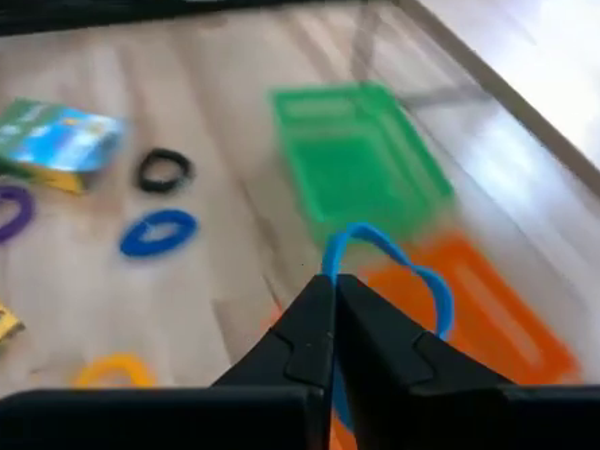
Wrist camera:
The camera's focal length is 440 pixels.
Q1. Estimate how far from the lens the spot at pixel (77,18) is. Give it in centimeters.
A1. 52

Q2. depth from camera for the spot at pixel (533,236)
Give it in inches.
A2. 15

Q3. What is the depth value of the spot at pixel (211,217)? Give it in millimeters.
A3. 367

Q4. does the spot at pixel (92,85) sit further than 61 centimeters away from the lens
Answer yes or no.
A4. No

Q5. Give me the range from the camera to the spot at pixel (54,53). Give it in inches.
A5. 19

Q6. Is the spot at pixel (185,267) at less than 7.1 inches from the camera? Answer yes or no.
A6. No

